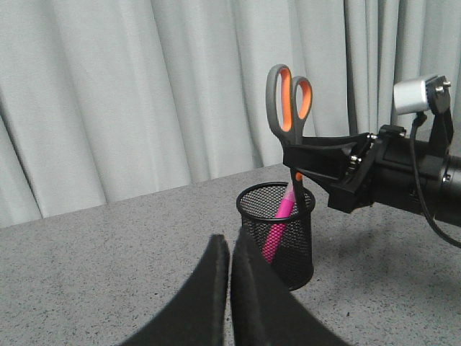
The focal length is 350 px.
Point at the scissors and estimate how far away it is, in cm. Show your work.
Pixel: (289, 132)
Edge pixels: (289, 68), (289, 144)
Span in the image = 144 - 68 = 76 px
Physical span ≈ 7.1 cm
Distance from the camera = focal length * physical span / span in the image = 350 * 7.1 / 76 = 32.7 cm
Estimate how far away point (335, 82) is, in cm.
75.3
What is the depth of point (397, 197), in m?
0.298
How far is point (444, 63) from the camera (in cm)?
80.7
